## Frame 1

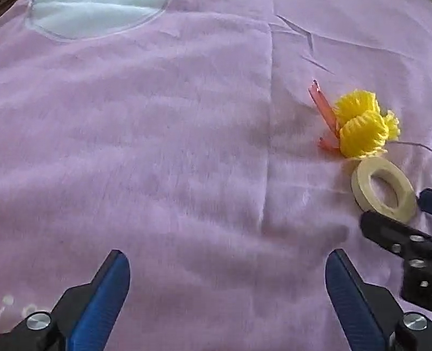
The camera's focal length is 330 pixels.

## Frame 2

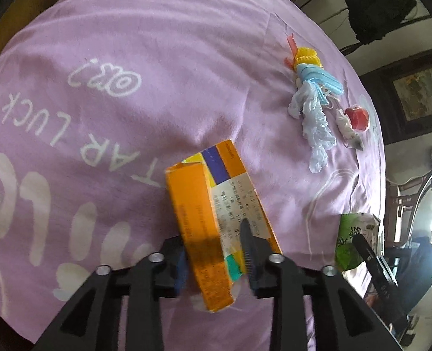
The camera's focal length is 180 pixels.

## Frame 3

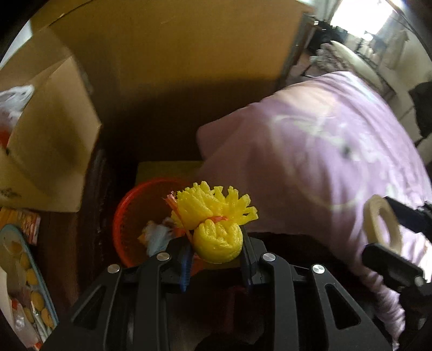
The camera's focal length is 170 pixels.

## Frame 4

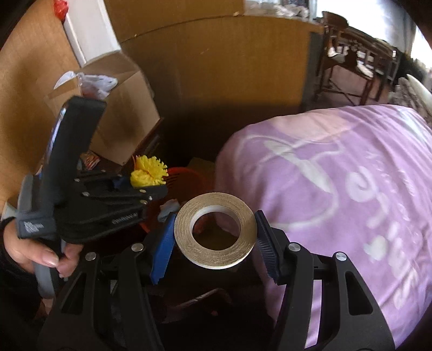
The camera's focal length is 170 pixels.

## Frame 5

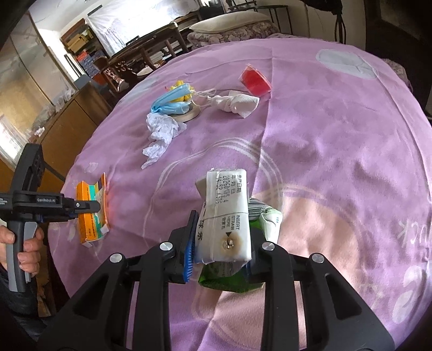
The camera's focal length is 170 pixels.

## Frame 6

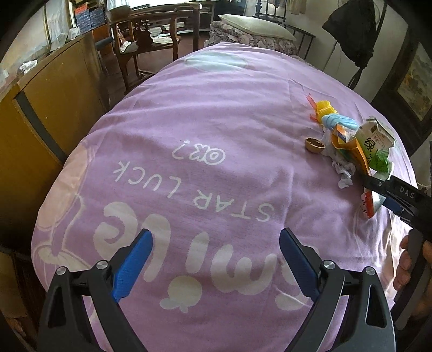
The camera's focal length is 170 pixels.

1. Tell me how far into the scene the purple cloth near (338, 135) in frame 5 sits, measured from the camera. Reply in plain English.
The purple cloth near (338, 135) in frame 5 is at a depth of 0.149 metres.
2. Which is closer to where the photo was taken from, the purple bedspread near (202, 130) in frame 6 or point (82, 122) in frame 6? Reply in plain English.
Of the purple bedspread near (202, 130) in frame 6 and point (82, 122) in frame 6, nearest the camera position is the purple bedspread near (202, 130) in frame 6.
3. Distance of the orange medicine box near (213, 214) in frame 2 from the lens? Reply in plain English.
The estimated depth of the orange medicine box near (213, 214) in frame 2 from the camera is 0.093 metres.
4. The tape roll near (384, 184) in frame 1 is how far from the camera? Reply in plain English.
Seen from the camera, the tape roll near (384, 184) in frame 1 lies at a depth of 0.227 metres.
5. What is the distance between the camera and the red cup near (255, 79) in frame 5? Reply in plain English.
The distance from the camera to the red cup near (255, 79) in frame 5 comes out to 0.201 metres.
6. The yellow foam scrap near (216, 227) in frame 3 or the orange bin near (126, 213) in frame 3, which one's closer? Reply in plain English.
Of the two, the orange bin near (126, 213) in frame 3 and the yellow foam scrap near (216, 227) in frame 3, the one nearest the camera is the yellow foam scrap.
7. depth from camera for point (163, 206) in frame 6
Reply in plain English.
The distance from the camera to point (163, 206) in frame 6 comes out to 0.163 metres.
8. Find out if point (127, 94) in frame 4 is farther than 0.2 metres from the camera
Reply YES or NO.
YES
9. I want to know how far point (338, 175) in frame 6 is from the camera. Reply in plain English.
Point (338, 175) in frame 6 is at a depth of 0.198 metres.
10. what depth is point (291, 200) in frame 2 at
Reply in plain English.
From where the picture was taken, point (291, 200) in frame 2 is about 0.164 metres away.
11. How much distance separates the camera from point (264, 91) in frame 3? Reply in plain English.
The depth of point (264, 91) in frame 3 is 0.319 metres.
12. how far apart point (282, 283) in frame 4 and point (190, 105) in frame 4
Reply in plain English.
The distance from point (282, 283) in frame 4 to point (190, 105) in frame 4 is 0.482 metres.
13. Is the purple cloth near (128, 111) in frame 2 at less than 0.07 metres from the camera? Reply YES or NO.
NO
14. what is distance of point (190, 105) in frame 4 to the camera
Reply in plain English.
The camera is separated from point (190, 105) in frame 4 by 0.458 metres.
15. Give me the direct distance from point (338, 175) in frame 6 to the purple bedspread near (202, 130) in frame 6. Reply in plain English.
The actual distance between point (338, 175) in frame 6 and the purple bedspread near (202, 130) in frame 6 is close to 0.207 metres.
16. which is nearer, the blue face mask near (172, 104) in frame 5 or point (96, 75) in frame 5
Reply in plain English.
Looking at the blue face mask near (172, 104) in frame 5 and point (96, 75) in frame 5, the camera sits closer to the blue face mask near (172, 104) in frame 5.
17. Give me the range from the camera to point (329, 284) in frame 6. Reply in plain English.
The camera is separated from point (329, 284) in frame 6 by 0.052 metres.
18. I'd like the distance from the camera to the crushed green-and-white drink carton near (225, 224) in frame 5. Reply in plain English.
The distance from the camera to the crushed green-and-white drink carton near (225, 224) in frame 5 comes out to 0.079 metres.
